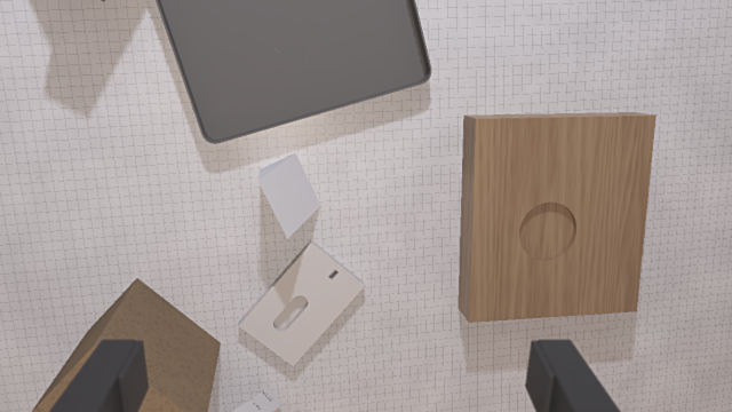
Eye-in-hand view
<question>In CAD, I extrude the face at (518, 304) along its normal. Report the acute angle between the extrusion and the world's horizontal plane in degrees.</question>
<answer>90</answer>
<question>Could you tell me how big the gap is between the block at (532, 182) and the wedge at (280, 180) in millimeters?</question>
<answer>128</answer>
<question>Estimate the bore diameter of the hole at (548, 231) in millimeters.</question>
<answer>54</answer>
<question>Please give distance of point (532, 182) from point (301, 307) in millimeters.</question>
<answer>234</answer>
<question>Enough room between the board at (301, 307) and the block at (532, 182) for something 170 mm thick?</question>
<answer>no</answer>
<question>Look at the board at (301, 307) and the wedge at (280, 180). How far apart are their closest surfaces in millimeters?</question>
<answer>24</answer>
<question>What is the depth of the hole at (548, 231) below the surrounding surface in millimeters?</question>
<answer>6</answer>
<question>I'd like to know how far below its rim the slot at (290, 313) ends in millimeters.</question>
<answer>9</answer>
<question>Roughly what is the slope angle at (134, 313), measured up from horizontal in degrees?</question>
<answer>90</answer>
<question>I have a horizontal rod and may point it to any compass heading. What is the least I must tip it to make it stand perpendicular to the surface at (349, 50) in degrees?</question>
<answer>90</answer>
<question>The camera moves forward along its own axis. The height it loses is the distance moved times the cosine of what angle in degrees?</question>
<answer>15</answer>
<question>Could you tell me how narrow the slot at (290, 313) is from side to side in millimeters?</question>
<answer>15</answer>
